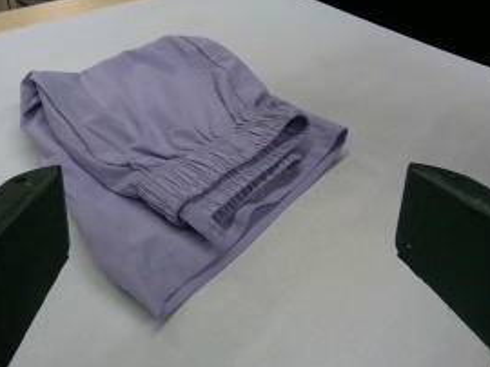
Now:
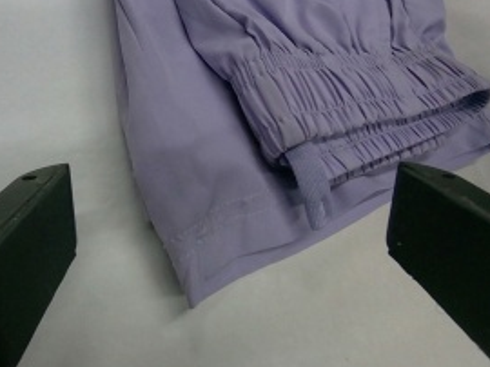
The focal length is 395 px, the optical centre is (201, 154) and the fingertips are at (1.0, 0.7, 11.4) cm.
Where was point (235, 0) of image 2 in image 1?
[123, 157]
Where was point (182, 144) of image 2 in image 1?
[116, 238]
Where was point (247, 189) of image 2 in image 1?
[168, 244]
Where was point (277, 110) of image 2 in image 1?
[163, 197]
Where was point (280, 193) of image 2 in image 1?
[192, 238]
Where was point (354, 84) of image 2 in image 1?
[208, 159]
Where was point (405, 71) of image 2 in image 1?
[245, 134]
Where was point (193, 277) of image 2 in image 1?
[152, 302]
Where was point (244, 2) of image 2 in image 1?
[131, 154]
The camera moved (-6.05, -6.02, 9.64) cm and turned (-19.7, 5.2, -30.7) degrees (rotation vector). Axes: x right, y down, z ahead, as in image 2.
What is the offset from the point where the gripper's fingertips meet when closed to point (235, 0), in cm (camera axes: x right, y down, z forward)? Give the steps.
Same point in image 1: (123, 157)
Lens distortion: small
With the camera's turn undone = (123, 157) rotated by (19.7, -5.2, 30.7) degrees = (127, -35)
Disparity in x = 127 - 235 = -108 px
Pixels from centre = 127 - 201 = -74 px
Depth = (focal length × move right - pixels from centre × move ahead) / disparity = (395 × (-6.05) - (-74) × 9.64) / (-108) = (-2389.75 - (-713.36)) / (-108) = -1676.39 / (-108) = 15.5 cm
Right of the camera = (x - centre x) × depth / focal length = (235 - 201) × 15.5 / 395 = 1.3 cm
Down from the camera = (y - centre y) × depth / focal length = (0 - 154) × 15.5 / 395 = -6.0 cm
Offset = (right, down, depth) - fingertips = (1.3, -6.0, 15.5) - (1.0, 0.7, 11.4) = (0.3, -6.7, 4.1) cm
Between the fingers? no
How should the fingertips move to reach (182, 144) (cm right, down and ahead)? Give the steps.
Same point in image 1: (116, 238)
Lens distortion: small
With the camera's turn undone = (116, 238) rotated by (19.7, -5.2, 30.7) degrees = (82, 40)
Disparity in y = 40 - 144 = -104 px
Pixels from centre = 40 - 154 = -114 px
Depth = (focal length × move down - pixels from centre × move ahead) / disparity = (395 × (-6.02) - (-114) × 9.64) / (-104) = (-2377.9 - (-1098.96)) / (-104) = -1278.94 / (-104) = 12.3 cm
Right of the camera = (x - centre x) × depth / focal length = (182 - 201) × 12.3 / 395 = -0.6 cm
Down from the camera = (y - centre y) × depth / focal length = (144 - 154) × 12.3 / 395 = -0.3 cm
Offset = (right, down, depth) - fingertips = (-0.6, -0.3, 12.3) - (1.0, 0.7, 11.4) = (-1.6, -1.0, 0.9) cm
Between the fingers? maybe
